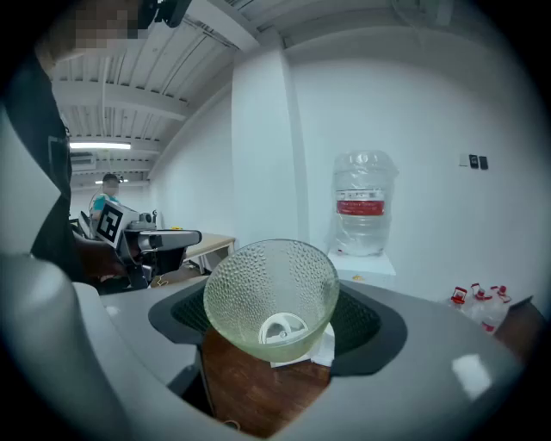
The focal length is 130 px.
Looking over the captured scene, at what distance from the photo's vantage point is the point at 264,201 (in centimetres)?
90.6

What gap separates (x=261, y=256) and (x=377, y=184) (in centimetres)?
54.8

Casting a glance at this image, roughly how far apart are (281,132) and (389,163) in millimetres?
653

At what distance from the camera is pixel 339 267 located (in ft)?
1.74

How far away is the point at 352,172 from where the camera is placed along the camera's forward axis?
18.73 inches

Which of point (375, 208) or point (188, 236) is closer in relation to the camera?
point (188, 236)

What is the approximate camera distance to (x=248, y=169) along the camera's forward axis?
93.5cm

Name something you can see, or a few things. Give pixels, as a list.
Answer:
- cup (270, 296)

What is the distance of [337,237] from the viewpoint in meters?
0.57

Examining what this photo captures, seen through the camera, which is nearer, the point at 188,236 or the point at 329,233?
the point at 188,236

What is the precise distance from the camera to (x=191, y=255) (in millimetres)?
1106

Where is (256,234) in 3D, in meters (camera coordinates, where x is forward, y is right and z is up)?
(0.992, -0.151, -0.124)

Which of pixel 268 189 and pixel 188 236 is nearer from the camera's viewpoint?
pixel 188 236

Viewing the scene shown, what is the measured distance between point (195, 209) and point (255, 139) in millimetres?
1597

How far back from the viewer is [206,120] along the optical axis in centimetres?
152.7

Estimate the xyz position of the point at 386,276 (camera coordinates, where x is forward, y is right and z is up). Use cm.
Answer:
(41.4, 45.9, -23.7)

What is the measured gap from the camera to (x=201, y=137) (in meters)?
1.62

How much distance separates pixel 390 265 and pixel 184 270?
3.00 m
